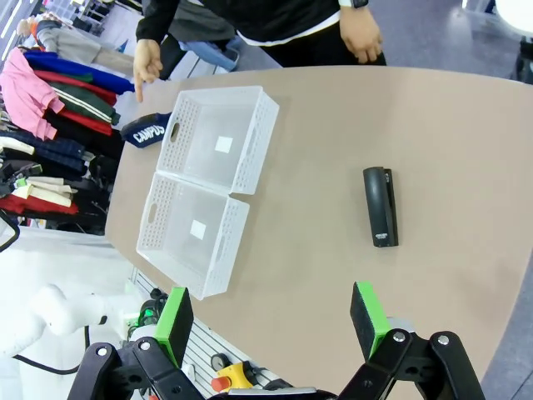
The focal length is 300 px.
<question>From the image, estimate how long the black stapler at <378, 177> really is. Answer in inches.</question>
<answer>Best guess, 4.5 inches.</answer>
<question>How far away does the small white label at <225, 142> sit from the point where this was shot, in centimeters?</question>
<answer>Somewhere near 68.7 centimeters.</answer>
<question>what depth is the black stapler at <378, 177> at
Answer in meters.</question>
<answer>About 0.406 meters from the camera.</answer>
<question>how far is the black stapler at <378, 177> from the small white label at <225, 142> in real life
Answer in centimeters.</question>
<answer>It's about 39.4 centimeters.</answer>
